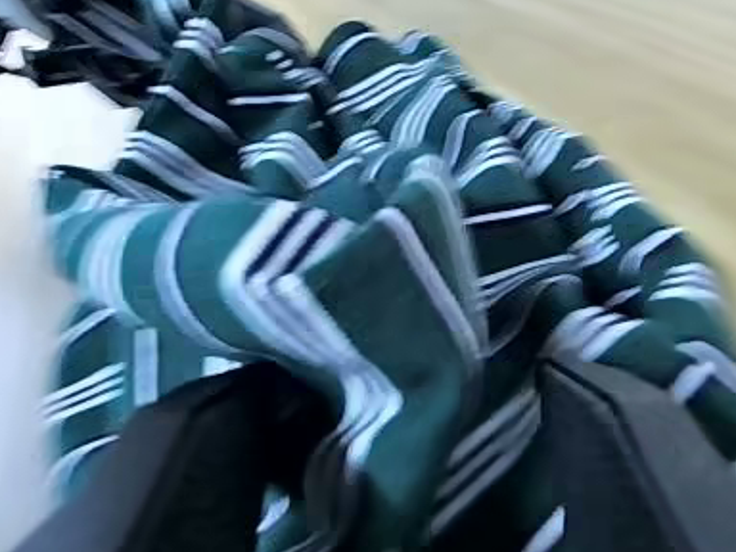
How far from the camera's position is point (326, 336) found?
8.4 centimetres

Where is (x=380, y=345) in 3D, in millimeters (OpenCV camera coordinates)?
(2, 11, 89)

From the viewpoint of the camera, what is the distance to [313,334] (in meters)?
0.08

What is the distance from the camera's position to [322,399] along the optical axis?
91 mm

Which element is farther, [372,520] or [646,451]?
[372,520]

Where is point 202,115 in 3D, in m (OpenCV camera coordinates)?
(-0.047, -0.046, 0.176)

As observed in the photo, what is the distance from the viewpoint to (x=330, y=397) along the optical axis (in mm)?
89

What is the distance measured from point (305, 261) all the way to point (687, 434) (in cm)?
5.4

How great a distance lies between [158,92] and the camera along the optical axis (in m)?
0.17

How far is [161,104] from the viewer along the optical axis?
0.565 ft

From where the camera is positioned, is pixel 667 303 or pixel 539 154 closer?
pixel 667 303

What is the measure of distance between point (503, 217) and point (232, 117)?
0.09 metres

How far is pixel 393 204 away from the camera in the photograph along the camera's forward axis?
87 millimetres

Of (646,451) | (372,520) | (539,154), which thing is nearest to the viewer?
(646,451)

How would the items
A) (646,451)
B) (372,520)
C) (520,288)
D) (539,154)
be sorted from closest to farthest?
(646,451) < (372,520) < (520,288) < (539,154)

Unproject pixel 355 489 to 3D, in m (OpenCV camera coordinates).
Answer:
(-0.002, 0.032, 0.086)

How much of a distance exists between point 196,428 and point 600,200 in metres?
0.11

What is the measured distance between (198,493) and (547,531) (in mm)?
63

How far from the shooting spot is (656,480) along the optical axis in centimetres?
5.8

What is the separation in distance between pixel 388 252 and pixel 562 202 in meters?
0.08

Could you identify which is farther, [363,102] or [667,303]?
[363,102]

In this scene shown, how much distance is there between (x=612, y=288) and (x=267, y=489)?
8.4cm

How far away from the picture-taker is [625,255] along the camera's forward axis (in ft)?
0.42
